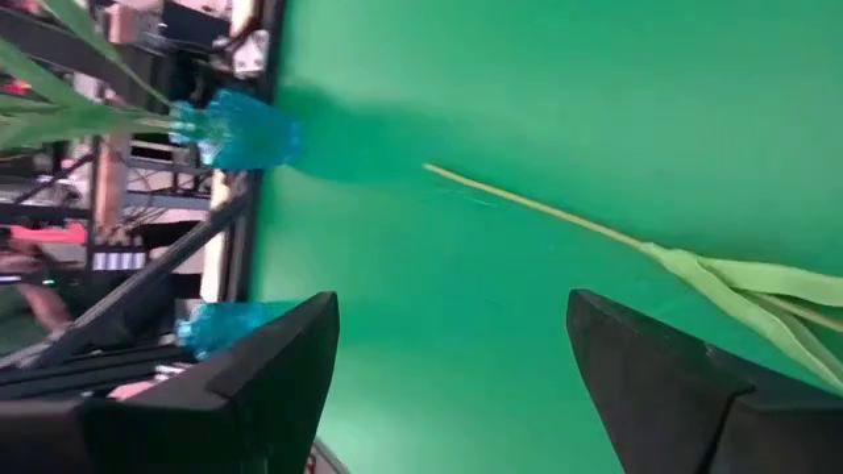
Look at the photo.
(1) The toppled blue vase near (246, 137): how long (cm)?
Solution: About 13.6 centimetres
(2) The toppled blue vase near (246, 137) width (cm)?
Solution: About 8.3 centimetres
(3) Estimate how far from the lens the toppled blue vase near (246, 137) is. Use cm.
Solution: About 46.2 centimetres
